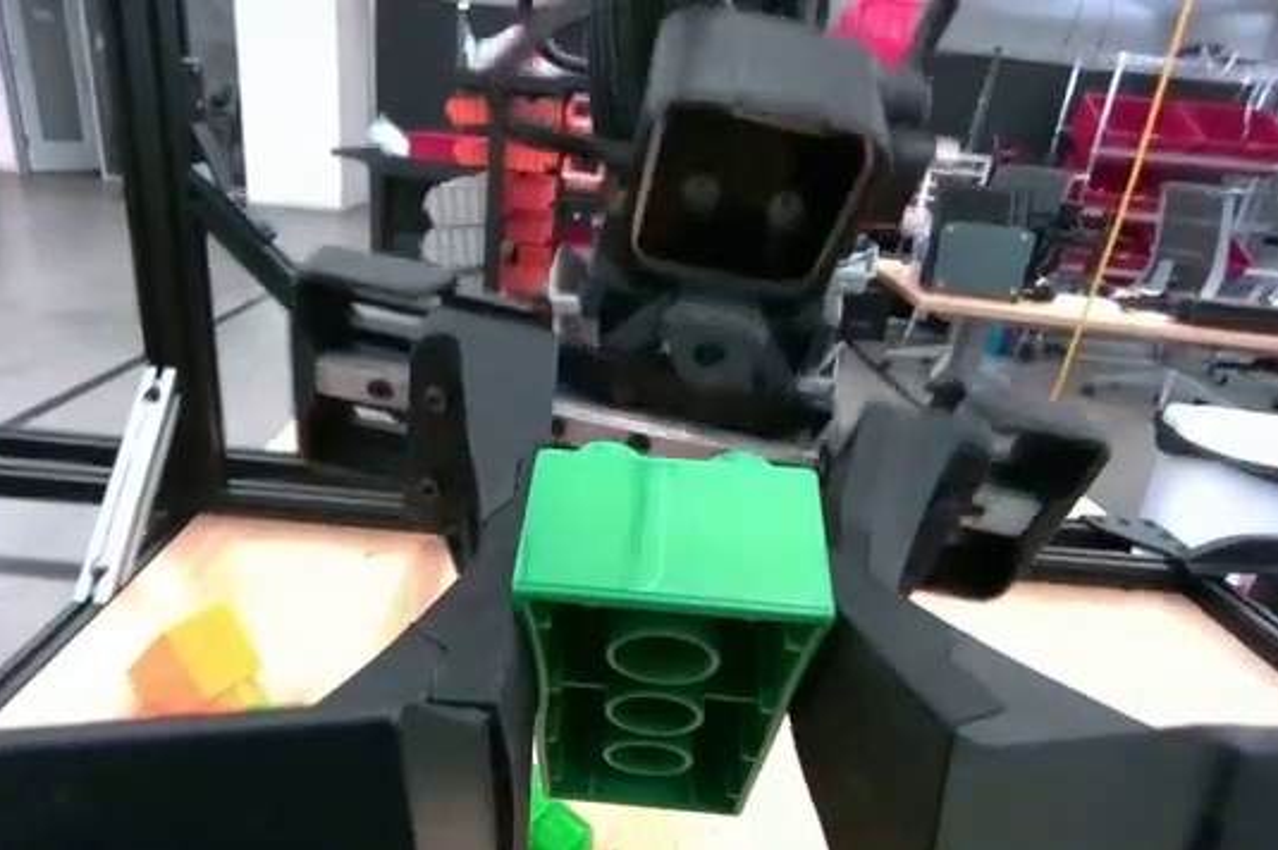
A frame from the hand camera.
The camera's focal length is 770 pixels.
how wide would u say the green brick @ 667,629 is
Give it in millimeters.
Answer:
31 mm
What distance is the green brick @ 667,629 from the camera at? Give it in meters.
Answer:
0.078 m
